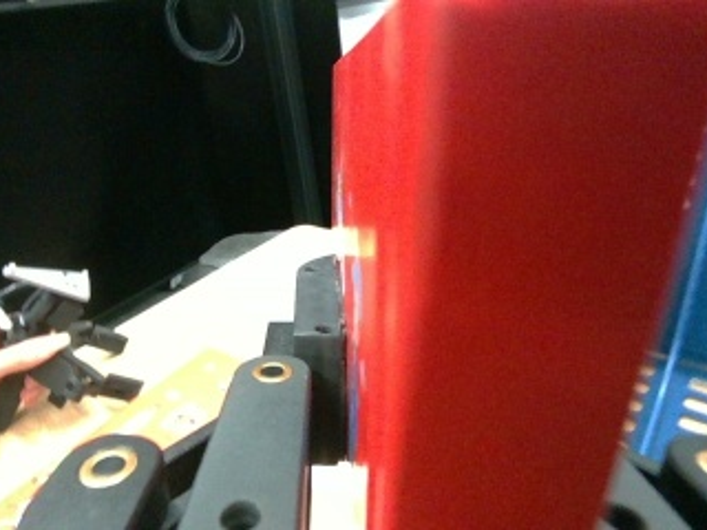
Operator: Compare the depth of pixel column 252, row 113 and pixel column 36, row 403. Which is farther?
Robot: pixel column 252, row 113
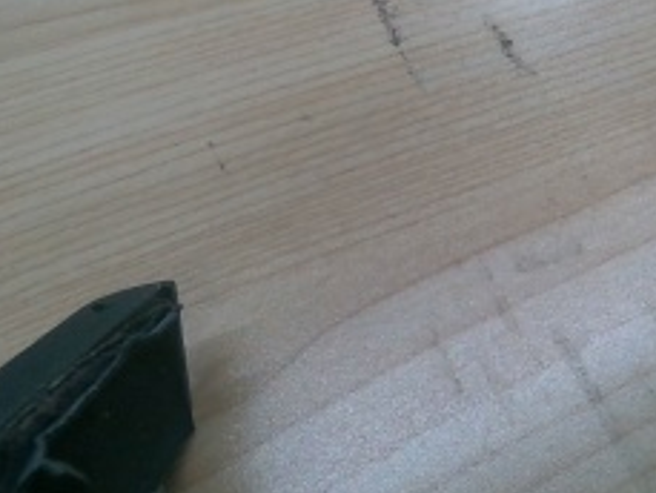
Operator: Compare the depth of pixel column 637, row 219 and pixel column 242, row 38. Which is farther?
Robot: pixel column 242, row 38
